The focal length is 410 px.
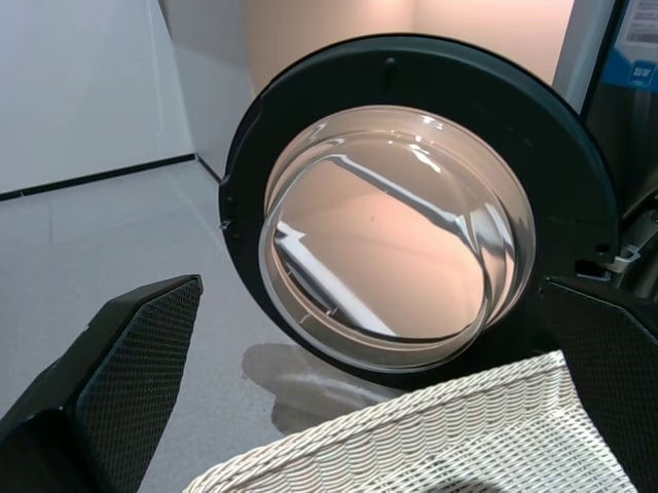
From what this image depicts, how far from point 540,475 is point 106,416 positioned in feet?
1.290

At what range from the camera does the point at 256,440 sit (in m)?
0.694

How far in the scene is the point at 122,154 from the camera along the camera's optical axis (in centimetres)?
150.7

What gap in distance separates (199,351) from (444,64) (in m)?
0.748

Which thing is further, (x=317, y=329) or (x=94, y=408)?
(x=317, y=329)

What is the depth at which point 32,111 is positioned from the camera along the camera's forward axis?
50.79 inches

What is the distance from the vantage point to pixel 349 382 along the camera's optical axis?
2.574ft

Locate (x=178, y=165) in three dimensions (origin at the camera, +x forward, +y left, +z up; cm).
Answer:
(160.2, 59.6, 33.8)

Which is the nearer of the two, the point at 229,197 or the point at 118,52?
the point at 229,197

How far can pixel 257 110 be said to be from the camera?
0.402m

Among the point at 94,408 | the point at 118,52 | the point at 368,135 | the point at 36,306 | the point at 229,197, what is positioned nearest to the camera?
the point at 94,408

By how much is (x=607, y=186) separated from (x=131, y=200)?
140.8 centimetres

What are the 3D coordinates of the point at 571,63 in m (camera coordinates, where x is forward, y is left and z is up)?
(0.338, -0.208, 0.160)

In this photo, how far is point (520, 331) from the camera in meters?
0.425

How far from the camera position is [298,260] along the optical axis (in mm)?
420

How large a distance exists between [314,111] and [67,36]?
126.5cm

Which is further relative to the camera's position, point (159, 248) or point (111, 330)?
point (159, 248)

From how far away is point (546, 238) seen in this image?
1.192 feet

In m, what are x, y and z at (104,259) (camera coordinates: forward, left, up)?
(1.130, 0.633, -0.026)

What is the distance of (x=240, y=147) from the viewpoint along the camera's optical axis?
0.431 metres

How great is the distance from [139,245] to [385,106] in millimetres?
1033

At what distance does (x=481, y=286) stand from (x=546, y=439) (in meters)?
0.160

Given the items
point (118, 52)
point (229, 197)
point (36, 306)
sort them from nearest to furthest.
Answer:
1. point (229, 197)
2. point (36, 306)
3. point (118, 52)
